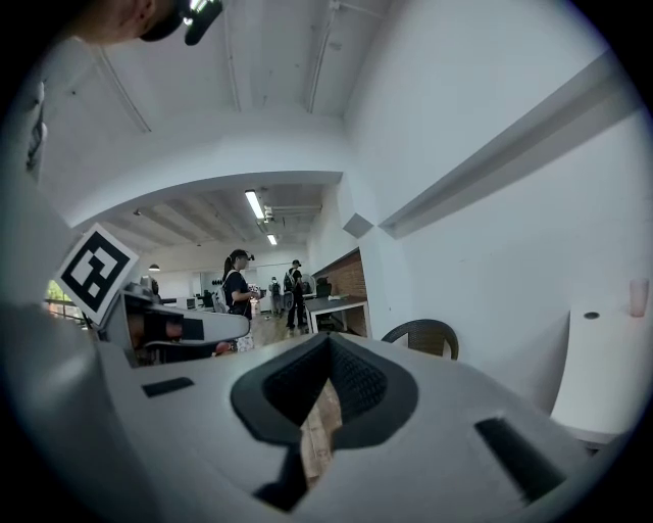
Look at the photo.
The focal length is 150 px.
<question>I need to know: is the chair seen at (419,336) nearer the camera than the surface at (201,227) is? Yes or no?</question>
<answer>Yes.</answer>
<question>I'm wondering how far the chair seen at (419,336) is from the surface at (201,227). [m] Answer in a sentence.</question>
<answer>Measured in 3D, the distance from the surface at (201,227) to the chair seen at (419,336) is 6.104 metres.</answer>
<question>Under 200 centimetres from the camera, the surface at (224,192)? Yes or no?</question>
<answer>No.</answer>
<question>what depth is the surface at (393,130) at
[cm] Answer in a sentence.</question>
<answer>The range from the camera to the surface at (393,130) is 86.8 centimetres.</answer>
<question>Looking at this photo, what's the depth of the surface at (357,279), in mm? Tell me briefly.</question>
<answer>The surface at (357,279) is at a depth of 2265 millimetres.</answer>
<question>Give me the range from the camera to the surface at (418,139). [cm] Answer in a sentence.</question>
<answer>The surface at (418,139) appears at a camera distance of 69.7 centimetres.</answer>
